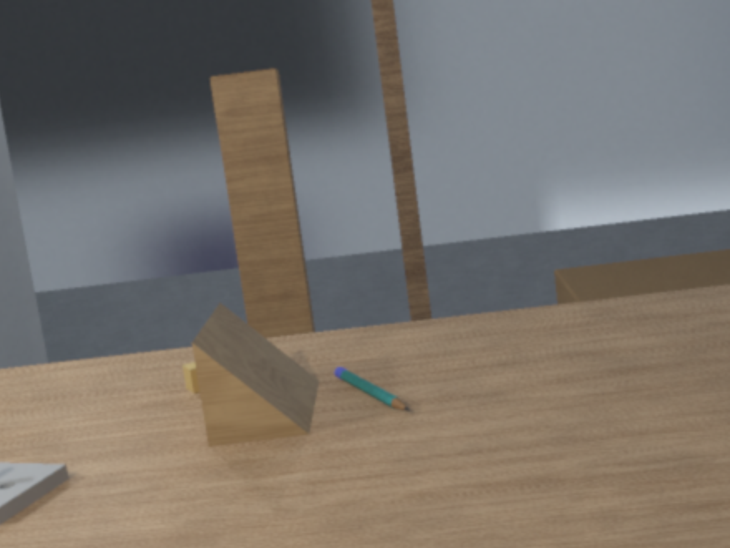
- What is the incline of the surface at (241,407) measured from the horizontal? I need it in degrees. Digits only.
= 90
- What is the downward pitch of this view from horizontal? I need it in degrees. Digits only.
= 11
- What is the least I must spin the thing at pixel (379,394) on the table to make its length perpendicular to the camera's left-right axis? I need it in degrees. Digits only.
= 23
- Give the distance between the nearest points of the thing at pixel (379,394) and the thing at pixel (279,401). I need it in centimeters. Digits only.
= 1.5
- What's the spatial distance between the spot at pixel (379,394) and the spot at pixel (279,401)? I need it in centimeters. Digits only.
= 8.4
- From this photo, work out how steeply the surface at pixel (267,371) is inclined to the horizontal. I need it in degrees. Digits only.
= 47
